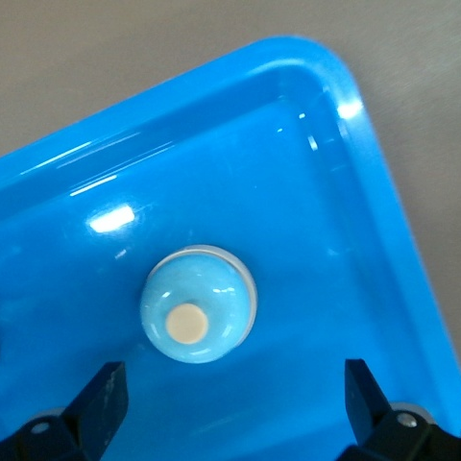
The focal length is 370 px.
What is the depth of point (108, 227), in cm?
21.9
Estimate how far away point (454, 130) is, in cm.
20.6
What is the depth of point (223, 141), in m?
0.210
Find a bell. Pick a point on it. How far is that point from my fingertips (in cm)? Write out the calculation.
Where the fingertips would meet: pixel (234, 367), depth ≈ 16.4 cm
Bell: pixel (197, 303), depth ≈ 18.3 cm
Forward = object depth - fingertip depth = 18.3 - 16.4 = 1.9 cm
Right of the fingertips ≈ -2.0 cm
Down from the fingertips ≈ -2.4 cm
Total distance = √(forward² + right² + down²) = √(1.9² + (-2.0)² + (-2.4)²) = 3.7 cm
